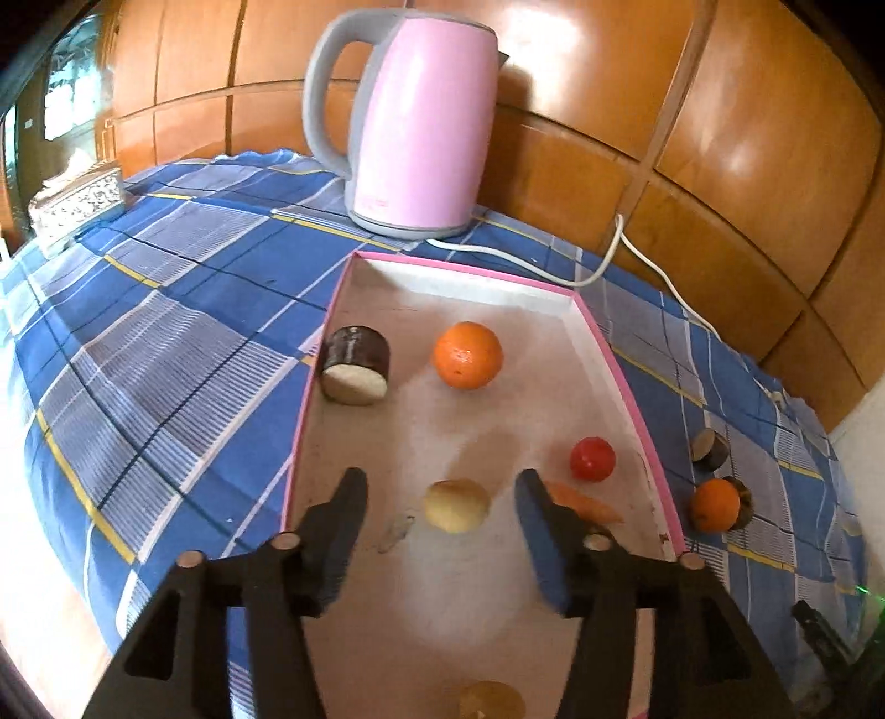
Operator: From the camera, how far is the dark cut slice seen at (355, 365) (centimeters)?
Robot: 15.4 cm
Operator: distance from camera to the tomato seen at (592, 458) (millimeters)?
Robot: 164 mm
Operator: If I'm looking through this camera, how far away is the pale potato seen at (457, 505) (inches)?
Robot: 5.2 in
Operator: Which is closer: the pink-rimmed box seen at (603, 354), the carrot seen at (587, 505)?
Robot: the carrot
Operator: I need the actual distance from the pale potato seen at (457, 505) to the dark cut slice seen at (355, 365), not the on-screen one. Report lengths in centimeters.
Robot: 7.7 cm
